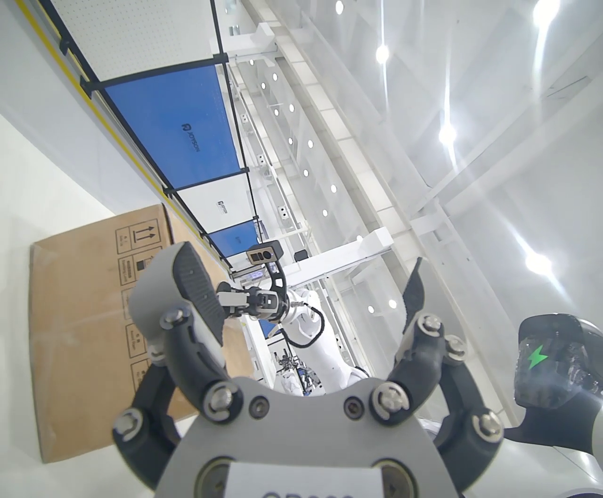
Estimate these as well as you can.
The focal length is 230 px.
As seen in the photo, which lies farther from the camera: point x=67, y=111 or point x=356, y=160?
point x=356, y=160
How much more distant from the viewpoint is point x=364, y=180 than point x=66, y=219?
4.55 m
Quick one: depth of point x=79, y=398?
0.19 m
